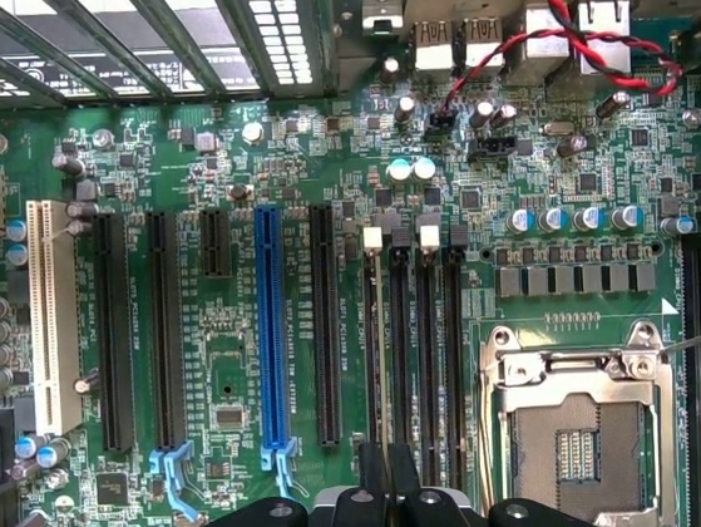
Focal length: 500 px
[request] If you stretched a string from the ram at pixel column 375, row 341 straight to point column 410, row 72, how long would it be, in millimeters?
[reply] 104
[request] Where along the depth axis is the ram at pixel column 375, row 341, counting from the camera, in millimeters?
[reply] 191
[request] Depth reading at point column 537, row 471, in millimeters?
[reply] 189
